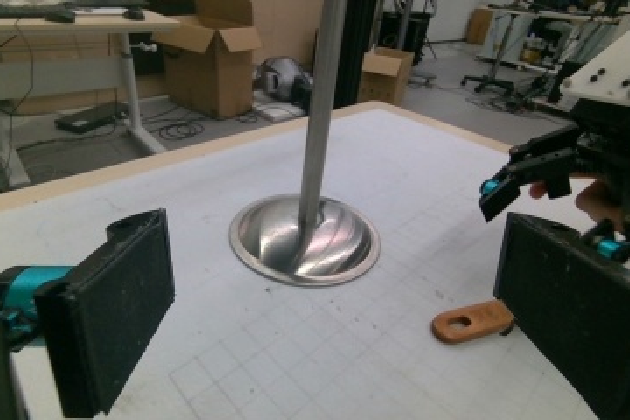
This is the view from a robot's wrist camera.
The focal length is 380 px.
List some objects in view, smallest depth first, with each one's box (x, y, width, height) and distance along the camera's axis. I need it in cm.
- metal pole: [298, 0, 48, 236]; 27.9 cm
- brown wooden handle: [432, 299, 82, 44]; 29.0 cm
- shiny metal bowl: [229, 196, 151, 91]; 36.4 cm
- cardboard box: [152, 0, 109, 117]; 224.7 cm
- cardboard box: [357, 47, 58, 58]; 265.1 cm
- metal pole: [396, 0, 17, 51]; 343.3 cm
- office chair: [460, 12, 60, 84]; 345.0 cm
- cardboard box: [466, 7, 28, 39]; 458.1 cm

